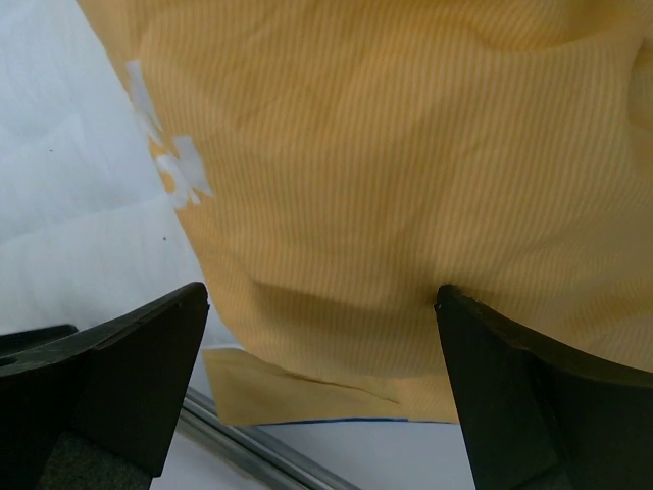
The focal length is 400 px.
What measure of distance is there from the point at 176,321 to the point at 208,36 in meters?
0.088

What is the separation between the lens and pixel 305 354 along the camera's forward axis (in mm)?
167

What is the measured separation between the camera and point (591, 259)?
0.134 m

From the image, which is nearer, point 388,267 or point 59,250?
point 388,267

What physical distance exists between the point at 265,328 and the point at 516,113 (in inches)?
4.67

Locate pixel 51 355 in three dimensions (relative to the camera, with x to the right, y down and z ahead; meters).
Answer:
(-0.058, 0.023, 0.081)

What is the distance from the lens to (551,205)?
0.400ft

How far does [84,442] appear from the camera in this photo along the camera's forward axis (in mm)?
78

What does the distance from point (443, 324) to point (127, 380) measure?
10.0 centimetres

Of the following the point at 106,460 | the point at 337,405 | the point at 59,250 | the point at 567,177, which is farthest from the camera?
the point at 59,250

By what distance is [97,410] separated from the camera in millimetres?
82

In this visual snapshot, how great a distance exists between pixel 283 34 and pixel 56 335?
227 millimetres

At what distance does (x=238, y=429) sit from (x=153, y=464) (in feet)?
0.852

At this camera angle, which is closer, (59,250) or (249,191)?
(249,191)

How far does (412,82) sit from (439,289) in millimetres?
70

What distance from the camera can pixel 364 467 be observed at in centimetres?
28.6

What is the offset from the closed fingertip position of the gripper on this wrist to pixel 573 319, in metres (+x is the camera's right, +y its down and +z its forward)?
(0.095, 0.010, 0.000)

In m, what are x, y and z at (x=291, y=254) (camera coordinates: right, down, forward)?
(-0.016, 0.005, 0.145)

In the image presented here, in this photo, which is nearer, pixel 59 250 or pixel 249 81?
pixel 249 81

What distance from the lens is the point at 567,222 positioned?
124 millimetres

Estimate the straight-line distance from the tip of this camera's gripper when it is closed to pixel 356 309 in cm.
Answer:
1.5

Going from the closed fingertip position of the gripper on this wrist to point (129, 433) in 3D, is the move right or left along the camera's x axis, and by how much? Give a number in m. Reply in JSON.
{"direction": "left", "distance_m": 0.043}

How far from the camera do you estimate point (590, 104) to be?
0.113m

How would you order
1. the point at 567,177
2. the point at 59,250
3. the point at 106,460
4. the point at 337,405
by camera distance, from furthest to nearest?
the point at 59,250 > the point at 337,405 > the point at 567,177 > the point at 106,460

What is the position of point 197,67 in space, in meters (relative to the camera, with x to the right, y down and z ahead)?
(-0.044, -0.055, 0.126)

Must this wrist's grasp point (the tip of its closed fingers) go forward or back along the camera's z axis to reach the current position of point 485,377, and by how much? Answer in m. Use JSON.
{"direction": "back", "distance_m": 0.048}

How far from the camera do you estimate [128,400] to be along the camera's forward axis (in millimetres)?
94
